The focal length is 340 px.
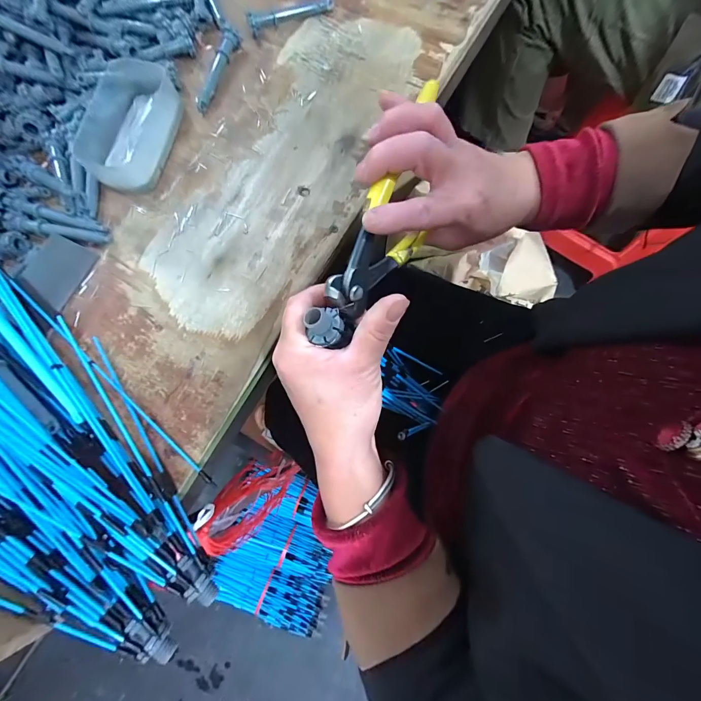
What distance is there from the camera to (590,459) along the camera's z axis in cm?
16.1

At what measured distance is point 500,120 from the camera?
30.94 inches

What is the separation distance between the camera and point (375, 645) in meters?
0.203

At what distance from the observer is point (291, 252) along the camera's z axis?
0.317m

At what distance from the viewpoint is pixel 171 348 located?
302mm

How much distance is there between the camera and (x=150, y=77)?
0.347 m

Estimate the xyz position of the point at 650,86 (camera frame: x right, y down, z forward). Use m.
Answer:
(0.506, -0.445, 0.574)

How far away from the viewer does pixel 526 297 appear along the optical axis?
2.752 ft

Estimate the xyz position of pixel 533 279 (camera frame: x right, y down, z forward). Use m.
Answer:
(0.470, -0.183, 0.872)

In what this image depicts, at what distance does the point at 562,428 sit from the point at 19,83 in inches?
22.13

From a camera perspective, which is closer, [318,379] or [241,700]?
[318,379]

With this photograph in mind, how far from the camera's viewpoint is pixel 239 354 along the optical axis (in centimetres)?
29.7

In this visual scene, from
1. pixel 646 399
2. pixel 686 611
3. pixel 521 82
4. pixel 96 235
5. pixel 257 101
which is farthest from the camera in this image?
pixel 521 82

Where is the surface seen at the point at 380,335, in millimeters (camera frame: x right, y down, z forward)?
(18, -9, 197)

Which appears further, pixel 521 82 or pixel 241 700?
pixel 241 700

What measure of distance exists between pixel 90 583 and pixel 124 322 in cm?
20.2

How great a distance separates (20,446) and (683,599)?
14.74 inches

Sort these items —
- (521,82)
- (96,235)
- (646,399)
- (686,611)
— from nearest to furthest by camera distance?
1. (686,611)
2. (646,399)
3. (96,235)
4. (521,82)

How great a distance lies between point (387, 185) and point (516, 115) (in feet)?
2.443

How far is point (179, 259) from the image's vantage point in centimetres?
32.3

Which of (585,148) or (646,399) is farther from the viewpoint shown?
(585,148)

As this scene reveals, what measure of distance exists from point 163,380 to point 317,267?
0.556ft
